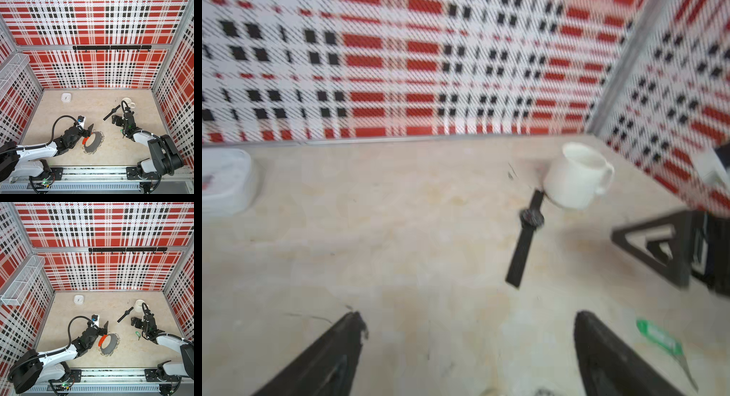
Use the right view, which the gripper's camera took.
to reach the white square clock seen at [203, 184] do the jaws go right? no
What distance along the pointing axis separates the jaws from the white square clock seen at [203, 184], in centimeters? around 22.7 cm
